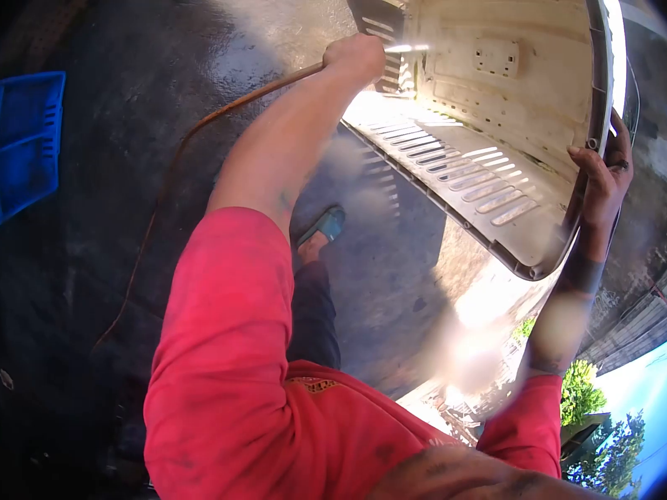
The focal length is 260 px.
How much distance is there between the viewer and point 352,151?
40.36 inches

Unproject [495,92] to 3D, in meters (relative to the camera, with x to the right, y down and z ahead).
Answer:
(0.448, -0.435, 0.505)

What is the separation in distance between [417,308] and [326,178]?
1.26 m

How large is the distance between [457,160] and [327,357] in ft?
1.92

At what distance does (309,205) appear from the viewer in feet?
3.51

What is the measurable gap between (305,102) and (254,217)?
0.13 m

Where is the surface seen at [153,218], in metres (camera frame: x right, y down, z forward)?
(-0.673, -0.117, 0.789)

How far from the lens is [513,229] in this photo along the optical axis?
342 millimetres

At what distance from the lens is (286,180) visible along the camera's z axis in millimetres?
197

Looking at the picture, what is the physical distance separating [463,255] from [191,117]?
1688 millimetres

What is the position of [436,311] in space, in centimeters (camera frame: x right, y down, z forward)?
(84.7, 50.4, 197.3)

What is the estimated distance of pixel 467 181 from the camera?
457mm

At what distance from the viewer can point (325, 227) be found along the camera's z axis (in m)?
1.10

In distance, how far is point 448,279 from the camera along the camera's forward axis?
173.4 cm

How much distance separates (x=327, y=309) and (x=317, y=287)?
0.07 metres

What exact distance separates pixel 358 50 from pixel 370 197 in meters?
0.88

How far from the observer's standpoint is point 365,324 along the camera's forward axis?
1637mm

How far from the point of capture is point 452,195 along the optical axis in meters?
0.44
